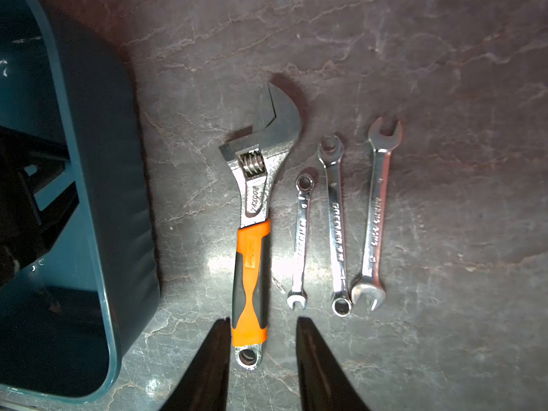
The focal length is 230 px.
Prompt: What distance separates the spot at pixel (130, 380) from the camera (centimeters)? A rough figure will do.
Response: 23 centimeters

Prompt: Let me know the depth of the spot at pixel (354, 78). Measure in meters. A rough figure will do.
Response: 0.14 meters

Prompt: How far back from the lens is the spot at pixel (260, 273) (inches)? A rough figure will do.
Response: 7 inches

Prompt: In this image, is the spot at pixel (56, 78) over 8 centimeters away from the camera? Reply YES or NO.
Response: YES

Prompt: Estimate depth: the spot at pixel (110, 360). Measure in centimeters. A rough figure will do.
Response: 13 centimeters

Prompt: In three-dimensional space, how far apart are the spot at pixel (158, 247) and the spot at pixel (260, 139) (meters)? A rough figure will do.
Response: 0.12 meters

